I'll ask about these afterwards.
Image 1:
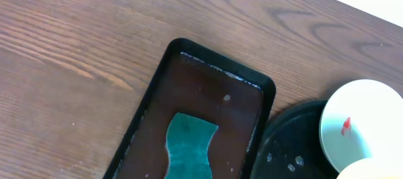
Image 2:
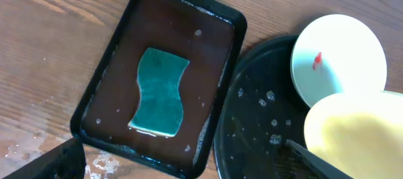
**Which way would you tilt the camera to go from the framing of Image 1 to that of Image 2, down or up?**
Down.

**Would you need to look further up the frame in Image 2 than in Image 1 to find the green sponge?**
Yes.

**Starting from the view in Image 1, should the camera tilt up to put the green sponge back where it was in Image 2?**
No.

